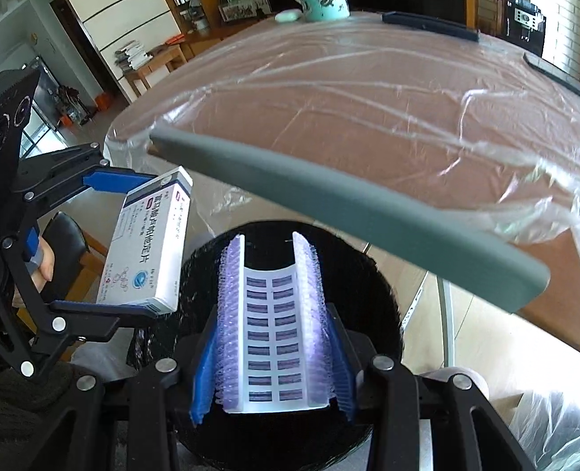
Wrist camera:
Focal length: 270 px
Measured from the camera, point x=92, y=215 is 155.2 centimeters away.
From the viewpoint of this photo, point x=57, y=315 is 8.8 centimeters away.
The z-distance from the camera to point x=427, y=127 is 16.6 centimeters.
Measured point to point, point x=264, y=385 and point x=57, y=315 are 9.9 centimeters apart.
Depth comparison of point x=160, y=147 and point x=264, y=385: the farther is point x=160, y=147.
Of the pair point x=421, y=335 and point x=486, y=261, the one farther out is point x=421, y=335.
